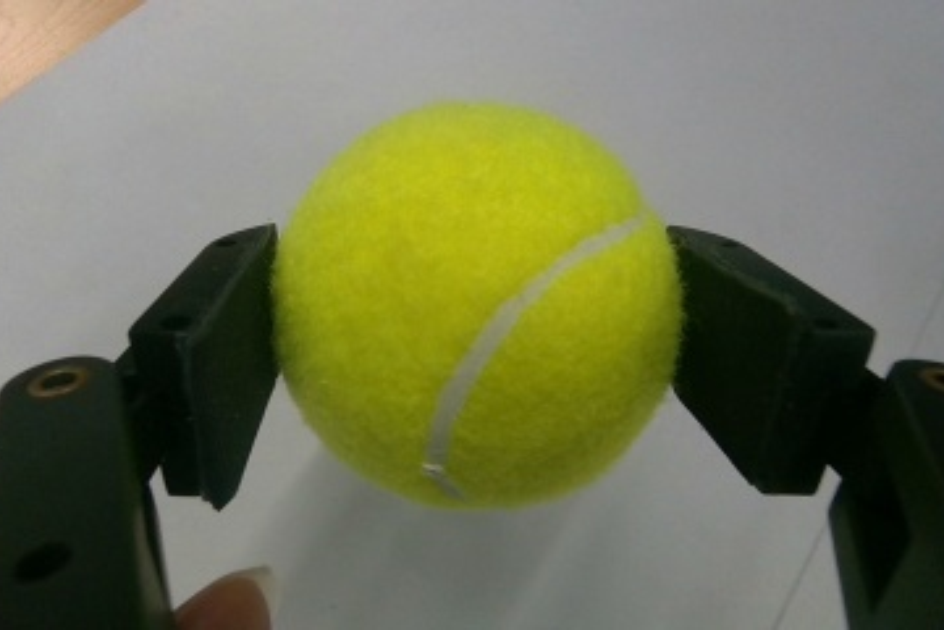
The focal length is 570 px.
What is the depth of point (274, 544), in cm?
15.6
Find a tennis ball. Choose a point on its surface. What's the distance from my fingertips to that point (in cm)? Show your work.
Where the fingertips would meet: pixel (458, 290), depth ~ 10.8 cm
Tennis ball: pixel (475, 282), depth ~ 6.4 cm
Forward = object depth - fingertip depth = 6.4 - 10.8 = -4.4 cm
Right of the fingertips ~ 0.0 cm
Down from the fingertips ~ 0.1 cm
Straight-line distance = sqrt(forward**2 + right**2 + down**2) = sqrt((-4.4)**2 + 0.0**2 + 0.1**2) = 4.4 cm
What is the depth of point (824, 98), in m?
0.233
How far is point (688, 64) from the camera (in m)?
0.232
